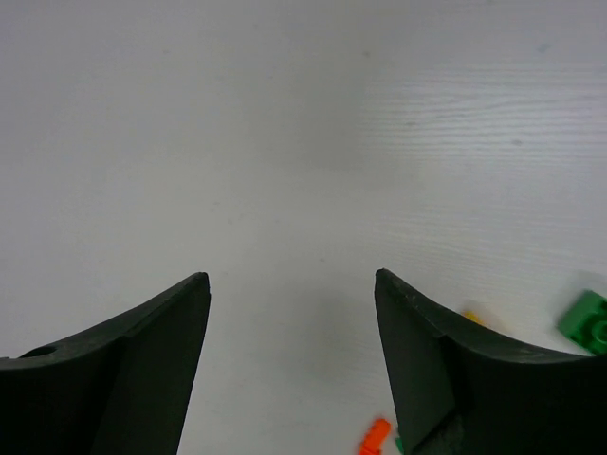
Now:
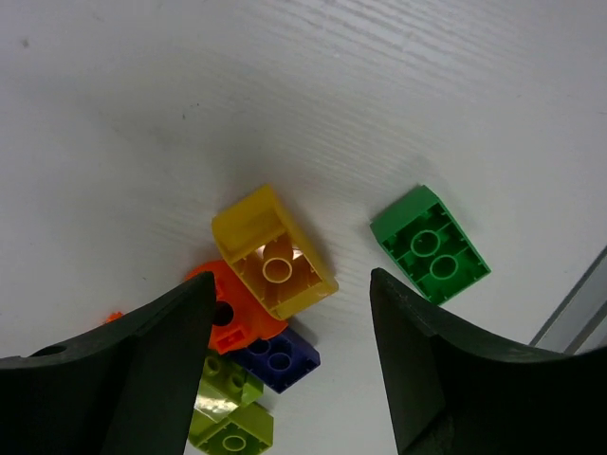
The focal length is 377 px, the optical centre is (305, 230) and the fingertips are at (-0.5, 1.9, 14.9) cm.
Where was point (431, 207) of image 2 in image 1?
[599, 304]
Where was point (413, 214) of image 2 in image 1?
[588, 312]
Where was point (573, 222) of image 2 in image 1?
out of view
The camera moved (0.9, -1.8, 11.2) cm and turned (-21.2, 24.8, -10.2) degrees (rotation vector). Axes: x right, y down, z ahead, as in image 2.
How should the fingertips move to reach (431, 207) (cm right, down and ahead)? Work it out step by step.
In image 1: (599, 304)
Lens distortion: too large to triangulate
Depth ≈ 16.1 cm
Right of the camera = (x - centre x) * depth / focal length = (431 - 305) * 16.1 / 377 = 5.4 cm
Down from the camera = (y - centre y) * depth / focal length = (207 - 230) * 16.1 / 377 = -1.0 cm
Offset = (right, down, depth) - fingertips = (5.4, -1.0, 16.1) - (-0.5, 1.9, 14.9) = (5.9, -2.9, 1.2) cm
Between the fingers? no
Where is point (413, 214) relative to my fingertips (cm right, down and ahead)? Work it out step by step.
In image 1: (588, 312)
Lens distortion: small, but the parallax is too slight for a reliable depth
Depth ≈ 15.8 cm
Right of the camera = (x - centre x) * depth / focal length = (413 - 305) * 15.8 / 377 = 4.5 cm
Down from the camera = (y - centre y) * depth / focal length = (214 - 230) * 15.8 / 377 = -0.7 cm
Offset = (right, down, depth) - fingertips = (4.5, -0.7, 15.8) - (-0.5, 1.9, 14.9) = (5.0, -2.6, 0.9) cm
Between the fingers? no
